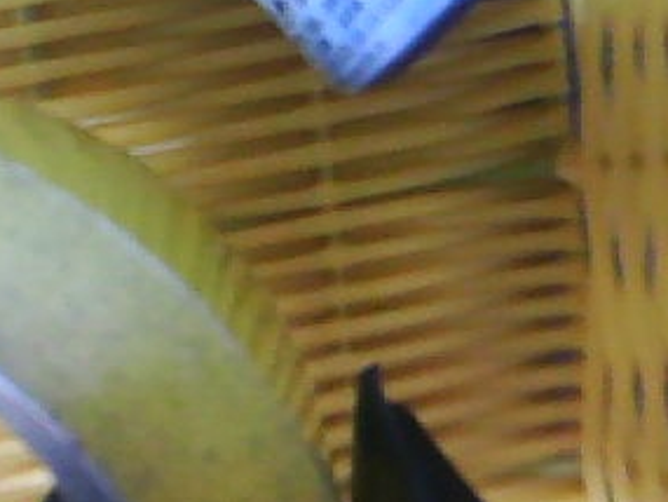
Distance of the spot at (589, 233) from the lens (centimeters)? Digits only. -> 17
Depth of the spot at (106, 130) from the viewer (centimeters)? Digits only. -> 16
Identify the one closer to the camera: the spot at (636, 395) or the spot at (420, 8). -> spot at (420, 8)
Is the distance from the camera to the spot at (26, 385) greater than the distance to the spot at (181, 163)? Return a boolean. -> False
What's the length of the vector from the spot at (181, 163) to the spot at (589, 233) (centimeters)? Digits only. -> 6
What's the 3D distance the spot at (420, 8) to the spot at (26, 385) (centimeters)? Digits only. -> 6
So how far is the spot at (636, 395) from the spot at (106, 130) (centimeters)? Digits only. -> 8
How far back from the lens is the spot at (296, 329) (centimeters)? Digits only. -> 17
